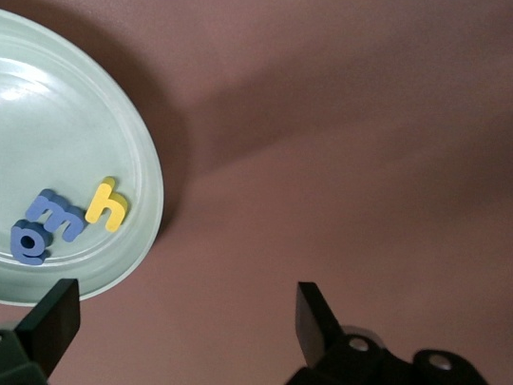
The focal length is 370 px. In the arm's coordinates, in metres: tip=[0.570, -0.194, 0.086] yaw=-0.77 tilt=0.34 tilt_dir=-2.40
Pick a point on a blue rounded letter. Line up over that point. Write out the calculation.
Blue rounded letter: pixel (28, 242)
Where the gripper would land: (198, 196)
Offset right in the picture ≈ -0.122 m
Offset up in the picture ≈ -0.032 m
Picture right, in the arm's axes = (cos(yaw), sin(yaw)) = (cos(-0.77), sin(-0.77)) = (0.718, -0.696)
Picture up, in the arm's axes = (-sin(yaw), cos(yaw)) = (0.696, 0.718)
Move = offset right · picture right + offset up · picture up = -0.122 · (0.718, -0.696) + (-0.032) · (0.696, 0.718) = (-0.110, 0.062) m
Goal = tip + move = (0.570, -0.194) + (-0.110, 0.062) = (0.460, -0.132) m
Distance to move = √((-0.110)² + 0.062²) = 0.126 m
Lined up already (within 0.02 m)? 0.126 ≥ 0.02, so no
